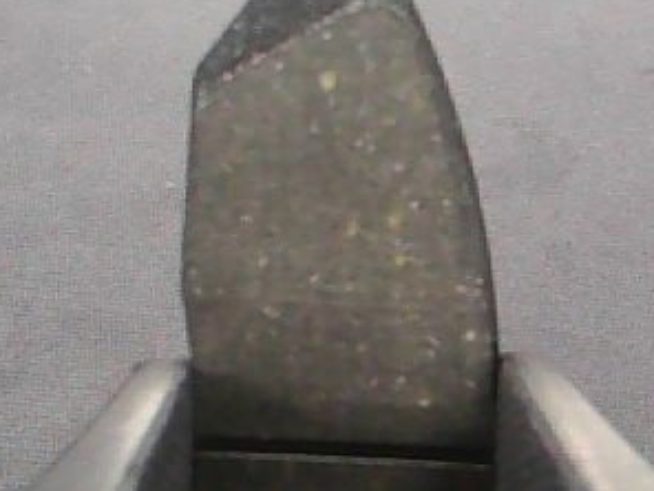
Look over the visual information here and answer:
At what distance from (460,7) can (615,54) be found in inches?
3.75

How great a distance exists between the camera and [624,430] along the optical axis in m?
0.404

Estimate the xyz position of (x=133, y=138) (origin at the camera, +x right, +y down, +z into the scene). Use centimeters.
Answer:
(-9.7, -5.4, 54.5)

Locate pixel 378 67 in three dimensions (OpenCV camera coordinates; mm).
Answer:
(6, -19, 116)

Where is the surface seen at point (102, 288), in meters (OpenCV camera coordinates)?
(-0.095, 0.018, 0.468)

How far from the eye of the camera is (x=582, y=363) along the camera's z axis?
0.427 metres

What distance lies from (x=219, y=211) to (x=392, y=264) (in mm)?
19

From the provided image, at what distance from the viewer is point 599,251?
472mm

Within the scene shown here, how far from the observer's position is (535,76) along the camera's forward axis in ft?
1.865

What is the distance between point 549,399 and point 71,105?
0.495 metres

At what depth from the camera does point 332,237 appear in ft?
0.383

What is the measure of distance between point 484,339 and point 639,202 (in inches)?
15.64

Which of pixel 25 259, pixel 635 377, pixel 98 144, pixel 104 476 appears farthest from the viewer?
pixel 98 144

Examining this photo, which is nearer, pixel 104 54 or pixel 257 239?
pixel 257 239

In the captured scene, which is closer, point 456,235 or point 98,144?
point 456,235

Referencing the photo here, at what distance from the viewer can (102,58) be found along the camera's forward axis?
600 millimetres

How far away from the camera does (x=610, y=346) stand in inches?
17.06

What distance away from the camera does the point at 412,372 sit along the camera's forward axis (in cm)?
11.8

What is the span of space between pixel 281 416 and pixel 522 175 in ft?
1.337

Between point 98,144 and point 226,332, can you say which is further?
point 98,144

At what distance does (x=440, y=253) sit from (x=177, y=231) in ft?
1.271

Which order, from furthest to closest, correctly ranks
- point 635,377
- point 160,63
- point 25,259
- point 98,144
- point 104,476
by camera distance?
1. point 160,63
2. point 98,144
3. point 25,259
4. point 635,377
5. point 104,476

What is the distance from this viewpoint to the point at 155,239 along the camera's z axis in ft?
1.604
